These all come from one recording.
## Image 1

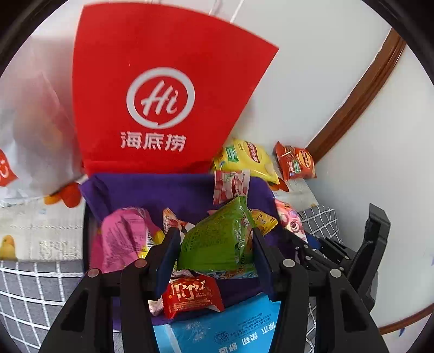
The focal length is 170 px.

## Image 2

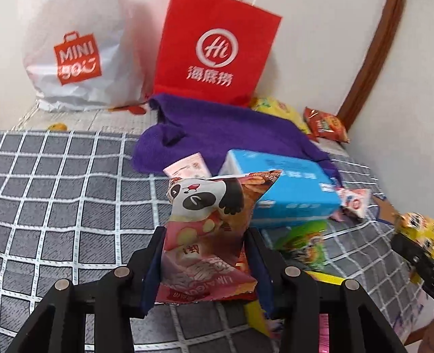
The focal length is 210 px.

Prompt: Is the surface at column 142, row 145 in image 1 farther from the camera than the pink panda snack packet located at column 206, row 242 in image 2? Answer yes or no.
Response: yes

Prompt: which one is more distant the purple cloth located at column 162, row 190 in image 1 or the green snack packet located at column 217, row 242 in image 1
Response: the purple cloth

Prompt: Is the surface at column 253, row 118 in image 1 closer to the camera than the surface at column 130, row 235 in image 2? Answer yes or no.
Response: no

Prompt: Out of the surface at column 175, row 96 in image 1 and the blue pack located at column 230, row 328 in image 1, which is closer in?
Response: the blue pack located at column 230, row 328 in image 1

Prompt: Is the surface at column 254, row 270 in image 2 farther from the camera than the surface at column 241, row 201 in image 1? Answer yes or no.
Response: no

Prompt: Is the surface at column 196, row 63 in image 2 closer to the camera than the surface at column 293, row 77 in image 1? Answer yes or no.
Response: no

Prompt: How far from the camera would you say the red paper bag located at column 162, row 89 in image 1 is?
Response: approx. 0.162 m

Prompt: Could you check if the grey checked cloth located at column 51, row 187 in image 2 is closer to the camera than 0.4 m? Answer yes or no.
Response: yes

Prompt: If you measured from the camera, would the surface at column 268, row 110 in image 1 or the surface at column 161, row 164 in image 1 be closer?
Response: the surface at column 161, row 164 in image 1

